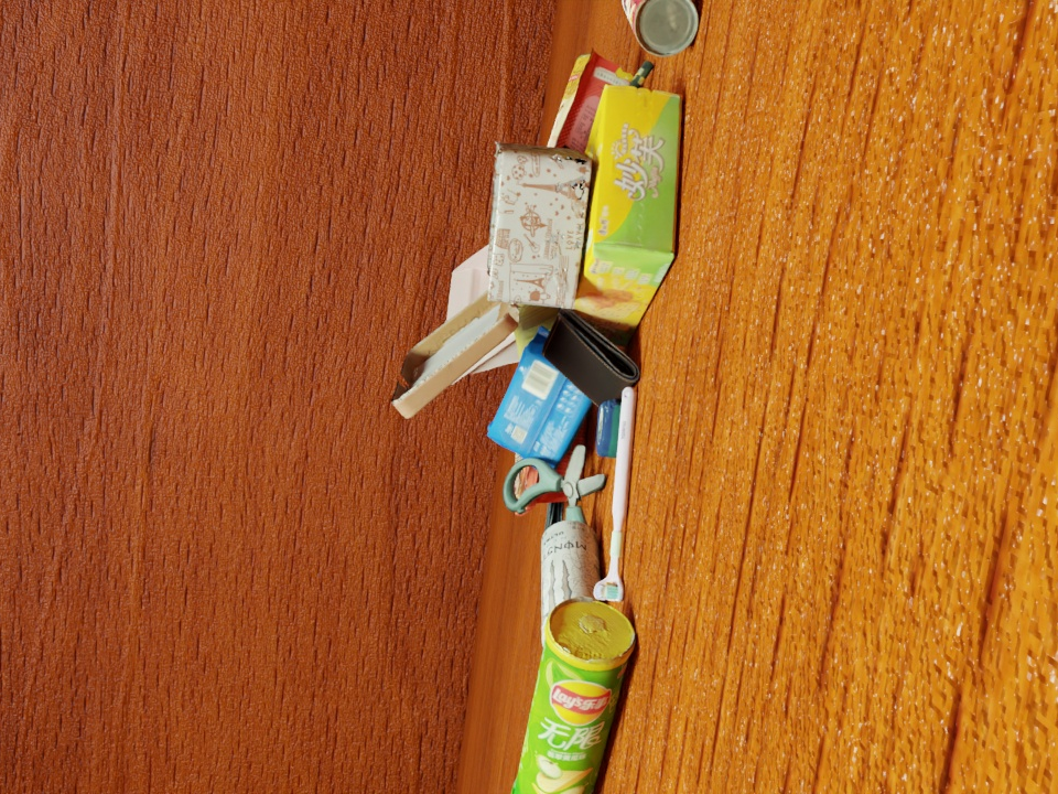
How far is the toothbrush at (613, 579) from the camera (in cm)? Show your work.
Edges: (622, 391), (609, 602)
Actual size parallel to the image plane ≈ 18.5 cm
Size in the image = √((622 - 609)² + (602 - 391)²) = 211 px
Focal length ≈ 1010 px
Distance = focal length · actual size / size in the image = 1010 · 18.5 / 211 = 88.6 cm
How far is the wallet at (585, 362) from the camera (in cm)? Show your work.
Edges: (556, 316), (635, 384)
Actual size parallel to the image plane ≈ 9.9 cm
Size in the image = √((635 - 556)² + (384 - 316)²) = 104 px
Distance = focal length · actual size / size in the image = 1010 · 9.9 / 104 = 96.1 cm
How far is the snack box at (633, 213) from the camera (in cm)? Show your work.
Edges: (640, 88), (622, 342)
Actual size parallel to the image plane ≈ 23.1 cm
Size in the image = √((640 - 622)² + (342 - 88)²) = 255 px
Distance = focal length · actual size / size in the image = 1010 · 23.1 / 255 = 91.5 cm
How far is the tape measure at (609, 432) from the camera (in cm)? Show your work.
Edges: (609, 400), (606, 457)
Actual size parallel to the image plane ≈ 5.3 cm
Size in the image = √((609 - 606)² + (457 - 400)²) = 57 px
Distance = focal length · actual size / size in the image = 1010 · 5.3 / 57 = 93.9 cm
